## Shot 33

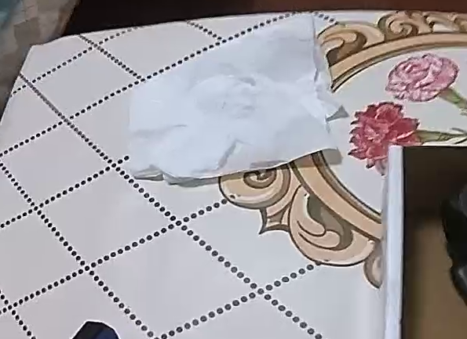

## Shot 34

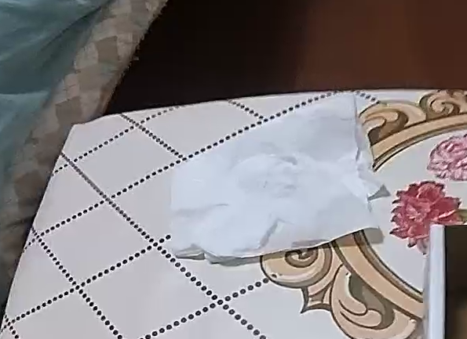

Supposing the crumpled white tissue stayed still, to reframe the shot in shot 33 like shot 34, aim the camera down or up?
Up.
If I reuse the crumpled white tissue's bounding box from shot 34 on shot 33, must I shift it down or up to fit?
Up.
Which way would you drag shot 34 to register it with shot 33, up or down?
Up.
